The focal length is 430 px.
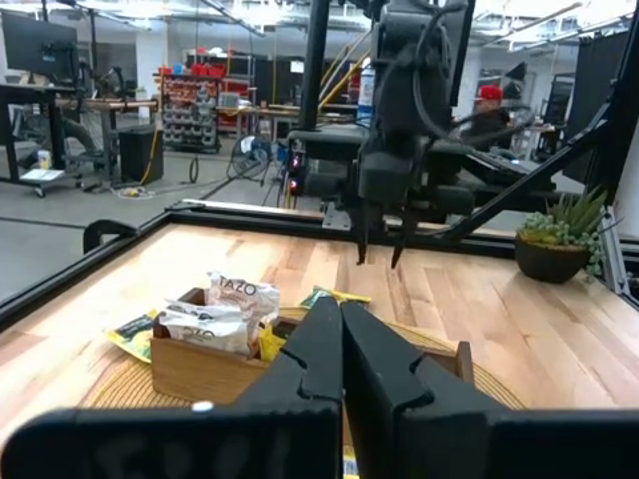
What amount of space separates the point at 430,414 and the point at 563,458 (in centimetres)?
1.9

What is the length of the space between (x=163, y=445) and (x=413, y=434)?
3.3 centimetres

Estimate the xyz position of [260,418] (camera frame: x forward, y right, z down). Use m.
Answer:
(0.036, -0.005, 0.015)

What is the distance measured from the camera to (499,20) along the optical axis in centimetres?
388.6

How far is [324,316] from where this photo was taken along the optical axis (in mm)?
93

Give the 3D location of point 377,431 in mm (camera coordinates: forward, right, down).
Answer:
(70, 9, 31)

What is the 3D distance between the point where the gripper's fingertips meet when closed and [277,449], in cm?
7.4

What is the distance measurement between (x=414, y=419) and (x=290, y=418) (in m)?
0.026

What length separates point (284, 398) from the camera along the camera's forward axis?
5.9 centimetres

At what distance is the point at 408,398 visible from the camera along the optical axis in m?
0.061

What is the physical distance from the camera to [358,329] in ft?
0.283

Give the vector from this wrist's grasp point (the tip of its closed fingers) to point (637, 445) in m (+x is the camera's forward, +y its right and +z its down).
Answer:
(-0.072, 0.021, -0.003)

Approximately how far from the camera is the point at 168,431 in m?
0.035

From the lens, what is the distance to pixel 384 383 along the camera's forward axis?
0.067 m

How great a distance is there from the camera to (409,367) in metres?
0.070

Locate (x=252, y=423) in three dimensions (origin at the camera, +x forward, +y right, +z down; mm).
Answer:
(35, -6, 15)

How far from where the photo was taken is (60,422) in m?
0.035
